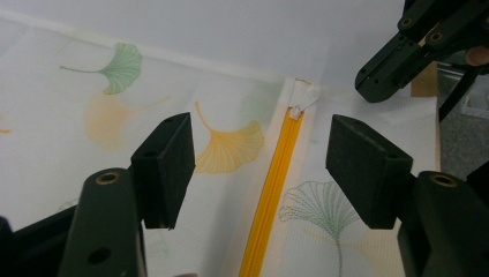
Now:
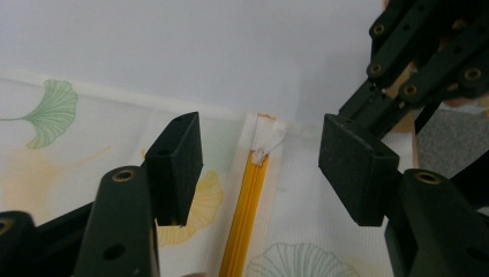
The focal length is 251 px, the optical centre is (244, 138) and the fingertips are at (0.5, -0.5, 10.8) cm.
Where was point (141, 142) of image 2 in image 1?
[194, 96]
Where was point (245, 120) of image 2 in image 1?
[284, 83]
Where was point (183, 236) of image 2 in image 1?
[231, 166]
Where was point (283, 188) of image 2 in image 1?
[315, 140]
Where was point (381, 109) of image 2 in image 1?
[407, 55]
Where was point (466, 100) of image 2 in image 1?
[486, 51]
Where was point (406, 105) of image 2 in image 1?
[430, 52]
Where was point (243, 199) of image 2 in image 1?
[281, 145]
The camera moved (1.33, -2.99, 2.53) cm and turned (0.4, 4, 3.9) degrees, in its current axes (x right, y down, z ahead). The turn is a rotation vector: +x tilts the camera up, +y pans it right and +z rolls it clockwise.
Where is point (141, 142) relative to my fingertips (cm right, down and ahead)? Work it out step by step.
Match in image 1: (194, 96)
Lens distortion: small
Corrected for the turn = (194, 96) rotated by (-0.4, -4, -3.9) degrees = (173, 101)
Disparity in y = 101 - 142 = -41 px
Pixels from centre = 101 - 138 = -37 px
Depth = (focal length * move down - pixels from centre * move ahead) / disparity = (251 * (-2.99) - (-37) * 2.53) / (-41) = (-750.49 - (-93.61)) / (-41) = -656.88 / (-41) = 16.0 cm
Right of the camera = (x - centre x) * depth / focal length = (141 - 244) * 16.0 / 251 = -6.6 cm
Down from the camera = (y - centre y) * depth / focal length = (142 - 138) * 16.0 / 251 = 0.3 cm
Offset = (right, down, depth) - fingertips = (-6.6, 0.3, 16.0) - (0.5, -0.5, 10.8) = (-7.1, 0.8, 5.2) cm
Between the fingers? no
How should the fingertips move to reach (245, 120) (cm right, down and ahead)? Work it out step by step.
Match in image 1: (284, 83)
Lens distortion: small
Corrected for the turn = (284, 83) rotated by (-0.4, -4, -3.9) degrees = (262, 83)
Disparity in y = 83 - 120 = -37 px
Pixels from centre = 83 - 138 = -55 px
Depth = (focal length * move down - pixels from centre * move ahead) / disparity = (251 * (-2.99) - (-55) * 2.53) / (-37) = (-750.49 - (-139.15)) / (-37) = -611.34 / (-37) = 16.5 cm
Right of the camera = (x - centre x) * depth / focal length = (245 - 244) * 16.5 / 251 = 0.1 cm
Down from the camera = (y - centre y) * depth / focal length = (120 - 138) * 16.5 / 251 = -1.2 cm
Offset = (right, down, depth) - fingertips = (0.1, -1.2, 16.5) - (0.5, -0.5, 10.8) = (-0.4, -0.7, 5.7) cm
Between the fingers? no
